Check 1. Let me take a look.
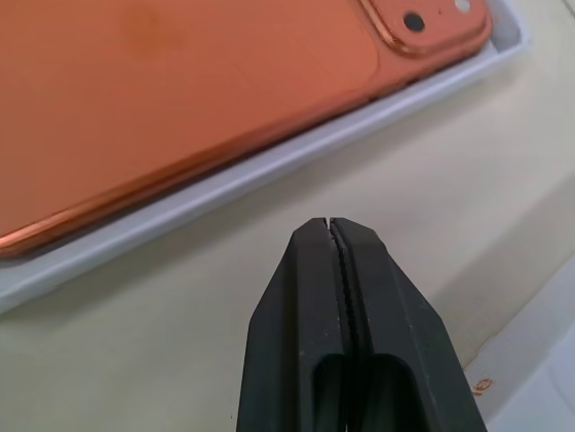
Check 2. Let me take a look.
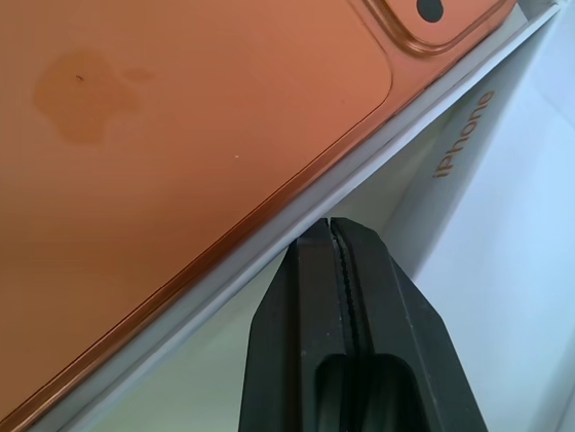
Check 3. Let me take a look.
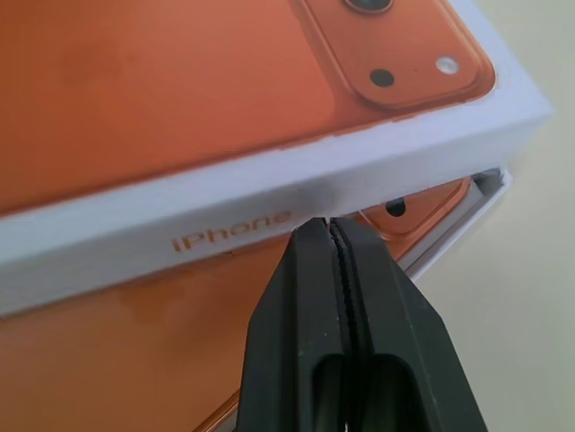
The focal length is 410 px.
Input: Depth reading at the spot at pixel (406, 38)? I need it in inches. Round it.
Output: 4 in.
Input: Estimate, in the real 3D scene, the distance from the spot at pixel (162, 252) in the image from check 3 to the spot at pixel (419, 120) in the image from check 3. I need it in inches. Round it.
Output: 3 in.
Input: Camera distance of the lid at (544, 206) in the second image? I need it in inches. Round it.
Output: 4 in.
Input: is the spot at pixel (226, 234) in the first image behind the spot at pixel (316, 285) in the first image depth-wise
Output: Yes.
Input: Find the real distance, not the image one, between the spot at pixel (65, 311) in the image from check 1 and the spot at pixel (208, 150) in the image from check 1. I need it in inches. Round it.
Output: 2 in.
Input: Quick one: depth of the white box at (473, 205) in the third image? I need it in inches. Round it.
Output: 5 in.
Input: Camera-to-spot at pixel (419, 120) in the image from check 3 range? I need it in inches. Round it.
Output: 4 in.
